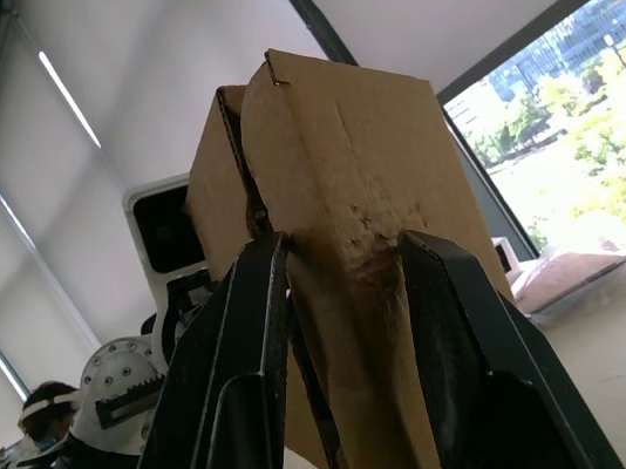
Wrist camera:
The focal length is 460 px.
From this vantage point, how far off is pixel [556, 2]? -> 70.5 cm
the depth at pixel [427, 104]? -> 14.0 cm
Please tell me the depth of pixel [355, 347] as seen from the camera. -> 9.2 cm
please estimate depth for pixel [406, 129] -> 12.6 cm
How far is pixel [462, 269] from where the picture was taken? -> 7.5 cm
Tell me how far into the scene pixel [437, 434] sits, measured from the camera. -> 7.5 cm
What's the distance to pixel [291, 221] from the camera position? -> 10.5 cm
